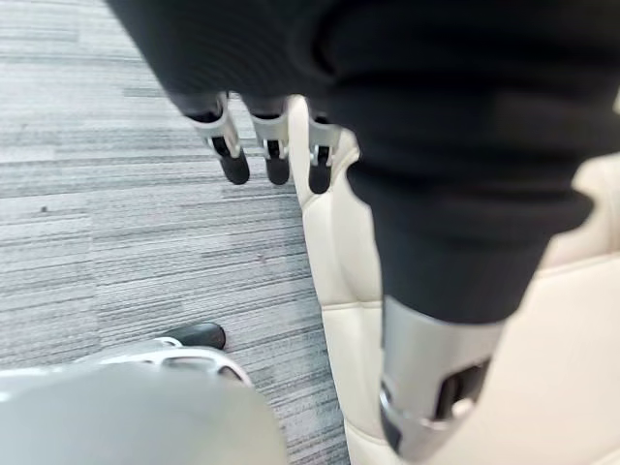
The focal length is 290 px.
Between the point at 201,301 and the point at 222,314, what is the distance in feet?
0.147

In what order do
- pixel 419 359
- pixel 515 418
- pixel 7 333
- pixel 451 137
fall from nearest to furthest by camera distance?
pixel 451 137 → pixel 419 359 → pixel 515 418 → pixel 7 333

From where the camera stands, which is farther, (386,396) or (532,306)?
(532,306)

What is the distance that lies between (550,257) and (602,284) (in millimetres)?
60

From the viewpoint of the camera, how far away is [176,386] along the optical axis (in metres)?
0.168

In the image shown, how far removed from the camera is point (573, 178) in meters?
0.048

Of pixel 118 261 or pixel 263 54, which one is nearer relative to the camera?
pixel 263 54

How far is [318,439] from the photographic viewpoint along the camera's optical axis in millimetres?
550

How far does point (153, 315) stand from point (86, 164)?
30.2 cm

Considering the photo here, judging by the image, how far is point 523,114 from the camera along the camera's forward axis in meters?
0.040

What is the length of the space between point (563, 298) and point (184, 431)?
0.981ft

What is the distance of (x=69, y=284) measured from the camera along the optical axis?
489 millimetres

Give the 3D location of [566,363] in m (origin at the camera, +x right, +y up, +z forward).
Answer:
(0.204, -0.099, 0.239)

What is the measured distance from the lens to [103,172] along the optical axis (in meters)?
0.537

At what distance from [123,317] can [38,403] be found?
44.0 centimetres

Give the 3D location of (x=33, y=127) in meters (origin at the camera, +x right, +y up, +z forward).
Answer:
(-0.513, 0.207, 0.522)

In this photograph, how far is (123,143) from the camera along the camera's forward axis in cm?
55.8

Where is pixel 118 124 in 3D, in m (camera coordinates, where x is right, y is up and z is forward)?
(-0.383, 0.227, 0.563)

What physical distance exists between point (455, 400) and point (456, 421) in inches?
0.51

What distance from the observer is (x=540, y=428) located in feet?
0.755

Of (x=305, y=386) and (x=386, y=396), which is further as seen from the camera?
(x=305, y=386)

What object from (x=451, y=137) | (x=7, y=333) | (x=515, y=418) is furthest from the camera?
(x=7, y=333)

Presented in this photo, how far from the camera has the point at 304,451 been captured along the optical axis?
21.24 inches
